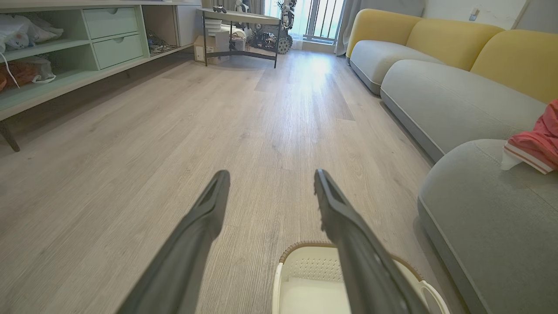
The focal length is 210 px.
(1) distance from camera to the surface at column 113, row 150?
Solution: roughly 884mm
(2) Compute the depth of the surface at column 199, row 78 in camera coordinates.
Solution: roughly 1727mm
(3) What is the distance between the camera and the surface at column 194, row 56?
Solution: roughly 2299mm
